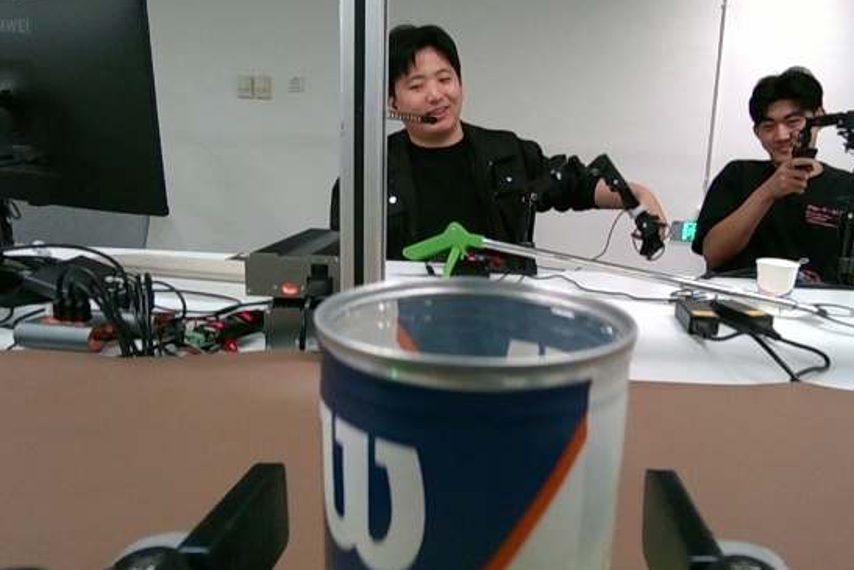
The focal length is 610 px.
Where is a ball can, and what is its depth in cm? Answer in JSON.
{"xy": [469, 486], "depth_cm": 11.8}
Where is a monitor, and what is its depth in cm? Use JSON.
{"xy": [81, 105], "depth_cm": 89.1}
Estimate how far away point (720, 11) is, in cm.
331.4
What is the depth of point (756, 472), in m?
0.491
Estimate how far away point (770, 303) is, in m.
1.031
